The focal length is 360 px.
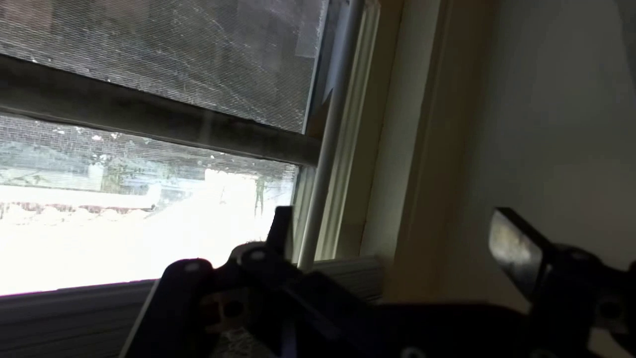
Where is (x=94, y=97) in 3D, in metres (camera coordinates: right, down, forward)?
(-0.140, -0.051, 0.226)

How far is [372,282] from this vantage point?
1.146 ft

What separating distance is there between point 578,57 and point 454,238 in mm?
221

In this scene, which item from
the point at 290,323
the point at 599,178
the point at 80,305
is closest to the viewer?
the point at 290,323

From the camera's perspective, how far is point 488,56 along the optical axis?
16.65 inches

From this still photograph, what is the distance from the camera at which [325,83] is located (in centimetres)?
42.2

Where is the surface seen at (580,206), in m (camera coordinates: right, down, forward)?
(0.242, 0.024, 0.341)

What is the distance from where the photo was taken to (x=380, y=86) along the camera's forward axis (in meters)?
0.39

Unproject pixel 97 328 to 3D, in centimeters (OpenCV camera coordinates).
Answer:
(-10.7, 7.1, 17.4)

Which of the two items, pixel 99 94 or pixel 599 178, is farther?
pixel 599 178

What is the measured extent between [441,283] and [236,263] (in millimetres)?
359

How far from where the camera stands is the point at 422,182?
37.9 centimetres

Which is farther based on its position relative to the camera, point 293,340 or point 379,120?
point 379,120

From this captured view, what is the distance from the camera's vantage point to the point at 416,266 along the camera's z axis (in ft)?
1.27

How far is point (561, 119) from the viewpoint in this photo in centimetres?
36.4

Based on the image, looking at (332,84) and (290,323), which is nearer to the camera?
(290,323)

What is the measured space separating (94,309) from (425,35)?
1.196 ft

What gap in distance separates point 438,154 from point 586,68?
0.16 meters

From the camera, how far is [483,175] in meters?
0.41

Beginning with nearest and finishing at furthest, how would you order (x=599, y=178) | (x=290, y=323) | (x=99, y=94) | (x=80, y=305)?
1. (x=290, y=323)
2. (x=80, y=305)
3. (x=99, y=94)
4. (x=599, y=178)

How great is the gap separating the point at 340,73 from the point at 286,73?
0.06 m

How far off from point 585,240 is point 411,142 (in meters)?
0.18

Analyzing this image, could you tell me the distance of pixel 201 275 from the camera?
10.4cm
